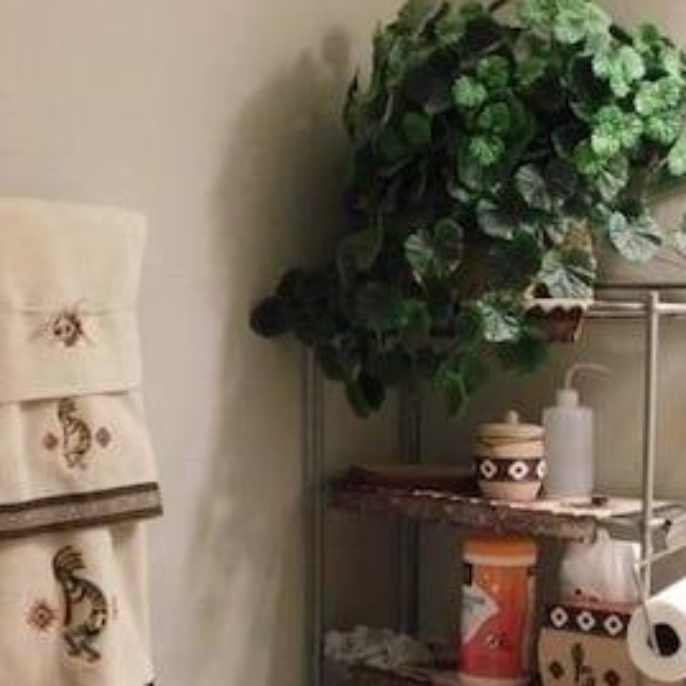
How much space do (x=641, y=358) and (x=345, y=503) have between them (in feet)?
1.63

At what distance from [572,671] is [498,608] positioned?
157 millimetres

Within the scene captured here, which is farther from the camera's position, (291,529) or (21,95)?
(291,529)

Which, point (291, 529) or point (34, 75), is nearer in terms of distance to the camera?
point (34, 75)

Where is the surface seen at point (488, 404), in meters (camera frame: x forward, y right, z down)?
(2.30, 0.24, 0.10)

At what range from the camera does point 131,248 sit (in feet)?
6.08

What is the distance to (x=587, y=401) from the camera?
220 cm

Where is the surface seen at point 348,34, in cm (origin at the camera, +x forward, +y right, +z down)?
(231, 1, -48)

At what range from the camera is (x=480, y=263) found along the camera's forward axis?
6.46ft

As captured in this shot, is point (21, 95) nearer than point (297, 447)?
Yes

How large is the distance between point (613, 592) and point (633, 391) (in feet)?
1.13

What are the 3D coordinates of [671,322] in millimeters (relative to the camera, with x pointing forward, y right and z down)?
(2091, 482, -29)

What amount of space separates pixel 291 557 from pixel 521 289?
0.60 m

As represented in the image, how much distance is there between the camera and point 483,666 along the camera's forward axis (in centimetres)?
204

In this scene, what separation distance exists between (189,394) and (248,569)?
0.30 m

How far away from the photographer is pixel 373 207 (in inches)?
81.7

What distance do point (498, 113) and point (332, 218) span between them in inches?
17.5

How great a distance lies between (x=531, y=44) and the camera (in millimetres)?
1953

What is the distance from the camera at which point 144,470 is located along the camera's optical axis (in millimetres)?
1846

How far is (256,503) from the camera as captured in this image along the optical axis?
217cm

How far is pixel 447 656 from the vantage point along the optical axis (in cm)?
222
